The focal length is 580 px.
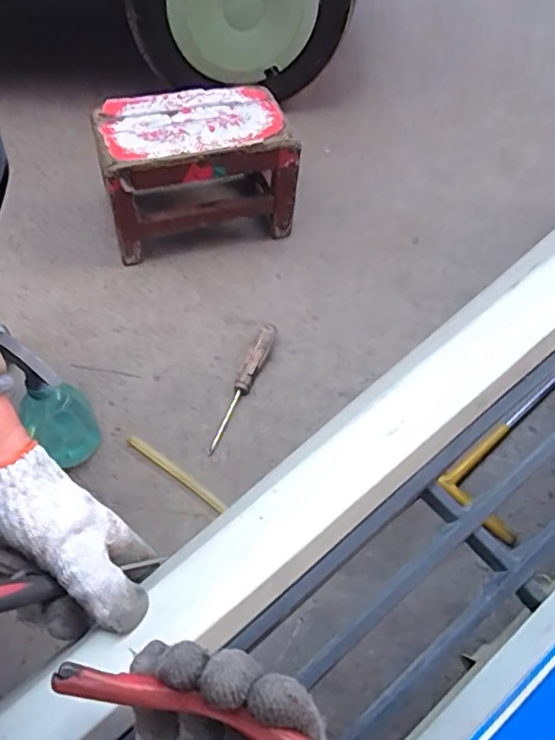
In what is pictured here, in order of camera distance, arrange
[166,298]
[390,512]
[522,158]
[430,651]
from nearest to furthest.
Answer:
1. [430,651]
2. [390,512]
3. [166,298]
4. [522,158]

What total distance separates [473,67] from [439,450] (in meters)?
1.245

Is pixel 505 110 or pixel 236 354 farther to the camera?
pixel 505 110

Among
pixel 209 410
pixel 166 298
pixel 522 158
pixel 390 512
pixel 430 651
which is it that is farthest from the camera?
pixel 522 158

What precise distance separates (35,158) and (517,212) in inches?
34.32

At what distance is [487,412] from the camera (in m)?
0.375

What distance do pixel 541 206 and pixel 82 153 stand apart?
0.832 metres

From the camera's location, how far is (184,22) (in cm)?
101.4

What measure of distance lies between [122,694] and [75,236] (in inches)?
33.38

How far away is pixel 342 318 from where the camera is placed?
2.927 feet

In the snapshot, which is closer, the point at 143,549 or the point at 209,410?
the point at 143,549

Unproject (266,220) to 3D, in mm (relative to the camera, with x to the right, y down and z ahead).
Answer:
(-21, -251, 988)

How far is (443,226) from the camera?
102.7cm

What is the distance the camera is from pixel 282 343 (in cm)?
85.0

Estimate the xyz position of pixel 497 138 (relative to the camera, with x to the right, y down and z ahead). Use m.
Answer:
(0.436, -0.461, 1.211)

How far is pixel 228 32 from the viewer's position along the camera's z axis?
3.407 feet

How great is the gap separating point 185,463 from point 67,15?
2.944ft

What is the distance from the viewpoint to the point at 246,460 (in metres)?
0.721

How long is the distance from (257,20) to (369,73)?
14.32 inches

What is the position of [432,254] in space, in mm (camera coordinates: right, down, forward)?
(256, -191, 998)

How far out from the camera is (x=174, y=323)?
0.857m

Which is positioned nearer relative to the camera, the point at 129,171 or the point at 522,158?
the point at 129,171

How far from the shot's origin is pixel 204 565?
1.059 feet
